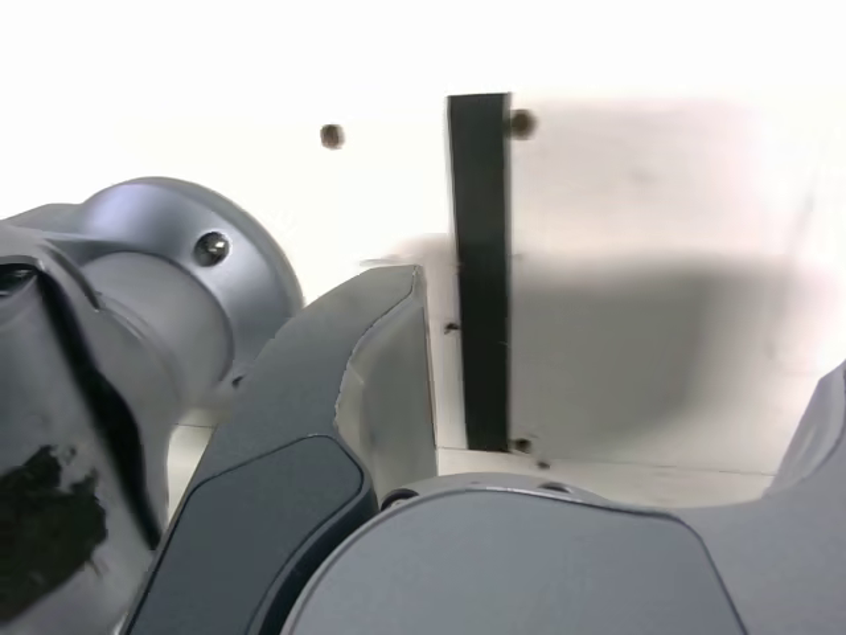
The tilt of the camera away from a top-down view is 31 degrees.
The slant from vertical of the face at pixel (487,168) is 90 degrees.
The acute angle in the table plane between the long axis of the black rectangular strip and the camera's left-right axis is 85 degrees.
